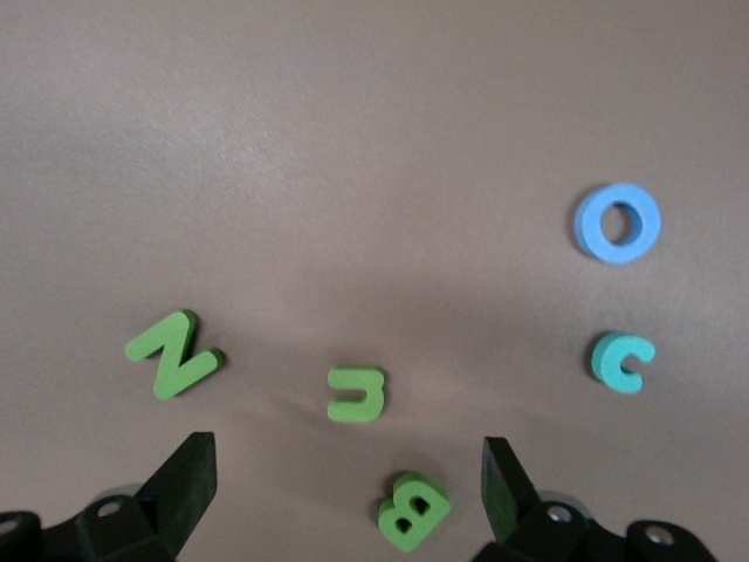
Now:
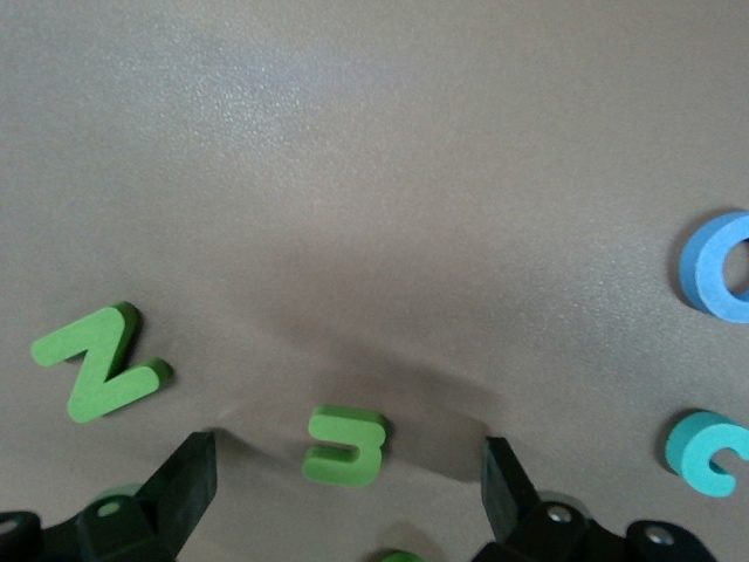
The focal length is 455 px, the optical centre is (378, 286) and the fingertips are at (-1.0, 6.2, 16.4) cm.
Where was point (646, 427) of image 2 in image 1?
[574, 351]
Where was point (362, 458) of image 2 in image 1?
[369, 398]
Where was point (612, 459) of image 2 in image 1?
[555, 378]
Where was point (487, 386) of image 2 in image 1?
[455, 337]
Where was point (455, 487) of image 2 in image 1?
[443, 414]
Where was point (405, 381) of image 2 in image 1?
[394, 339]
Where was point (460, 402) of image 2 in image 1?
[437, 350]
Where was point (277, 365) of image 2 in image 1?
[300, 340]
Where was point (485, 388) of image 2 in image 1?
[453, 338]
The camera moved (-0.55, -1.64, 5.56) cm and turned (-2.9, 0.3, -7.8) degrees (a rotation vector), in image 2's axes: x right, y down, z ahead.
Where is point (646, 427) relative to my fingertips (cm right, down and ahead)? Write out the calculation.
Same point in image 1: (574, 351)
Lens distortion: small
With the camera's turn undone = (574, 351) rotated by (2.9, -0.3, 7.8) degrees = (561, 353)
Parallax in x = 561 - 646 = -85 px
Pixels from centre = 561 - 378 = 183 px
Depth = (focal length · move right - pixels from centre · move ahead) / parallax = (455 · (-0.55) - 183 · 5.56) / (-85) = (-250.25 - 1017.48) / (-85) = -1267.73 / (-85) = 14.9 cm
Right of the camera = (x - centre x) · depth / focal length = (646 - 378) · 14.9 / 455 = 8.8 cm
Down from the camera = (y - centre y) · depth / focal length = (427 - 286) · 14.9 / 455 = 4.6 cm
Offset = (right, down, depth) - fingertips = (8.8, 4.6, 14.9) - (-1.0, 6.2, 16.4) = (9.8, -1.6, -1.5) cm
Would the fingertips close on that exact spot? no
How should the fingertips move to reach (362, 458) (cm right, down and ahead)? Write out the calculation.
Same point in image 1: (369, 398)
Lens distortion: small
With the camera's turn undone = (369, 398) rotated by (2.9, -0.3, 7.8) degrees = (353, 372)
Parallax in y = 372 - 458 = -86 px
Pixels from centre = 372 - 286 = 86 px
Depth = (focal length · move down - pixels from centre · move ahead) / parallax = (455 · (-1.64) - 86 · 5.56) / (-86) = (-746.2 - 478.16) / (-86) = -1224.36 / (-86) = 14.2 cm
Right of the camera = (x - centre x) · depth / focal length = (362 - 378) · 14.2 / 455 = -0.5 cm
Down from the camera = (y - centre y) · depth / focal length = (458 - 286) · 14.2 / 455 = 5.4 cm
Offset = (right, down, depth) - fingertips = (-0.5, 5.4, 14.2) - (-1.0, 6.2, 16.4) = (0.5, -0.8, -2.2) cm
Would the fingertips close on that exact spot? maybe
